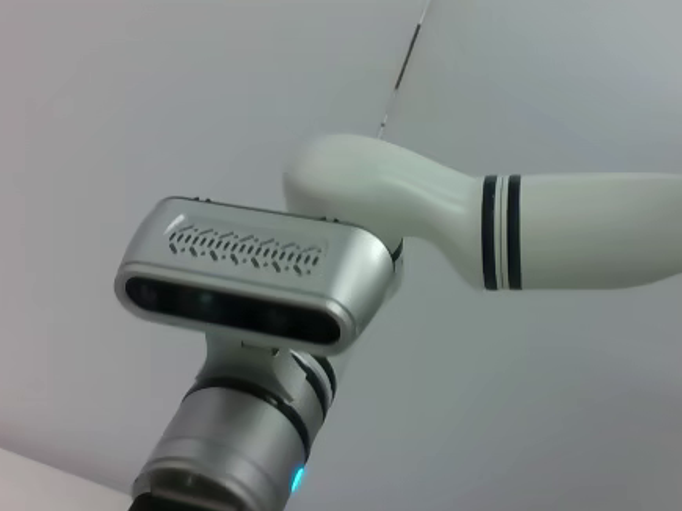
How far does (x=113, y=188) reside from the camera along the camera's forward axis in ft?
2.588

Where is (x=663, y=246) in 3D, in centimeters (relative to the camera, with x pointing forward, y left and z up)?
(45.9, -15.2, 0.4)

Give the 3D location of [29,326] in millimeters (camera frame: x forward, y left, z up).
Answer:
(790, 259, -59)

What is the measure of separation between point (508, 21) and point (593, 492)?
397 mm

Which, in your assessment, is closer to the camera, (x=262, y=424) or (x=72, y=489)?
(x=262, y=424)

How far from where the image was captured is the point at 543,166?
2.610ft

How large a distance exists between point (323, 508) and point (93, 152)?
1.156 feet

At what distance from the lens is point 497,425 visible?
801 mm

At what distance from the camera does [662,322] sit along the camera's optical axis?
2.634 feet

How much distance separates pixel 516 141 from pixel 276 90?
20.3 centimetres

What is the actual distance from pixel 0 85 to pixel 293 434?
483mm

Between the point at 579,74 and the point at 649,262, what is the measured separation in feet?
1.198

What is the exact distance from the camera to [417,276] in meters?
0.793

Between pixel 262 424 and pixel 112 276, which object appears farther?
pixel 112 276

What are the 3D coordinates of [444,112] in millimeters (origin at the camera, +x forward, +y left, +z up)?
(791, -85, 118)

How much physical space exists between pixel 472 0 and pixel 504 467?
38.7 cm

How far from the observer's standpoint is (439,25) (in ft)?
2.583

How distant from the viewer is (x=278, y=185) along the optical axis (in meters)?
0.793

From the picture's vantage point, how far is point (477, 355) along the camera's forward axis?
798 millimetres

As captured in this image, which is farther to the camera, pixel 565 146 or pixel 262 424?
pixel 565 146

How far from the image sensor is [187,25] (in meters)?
0.786
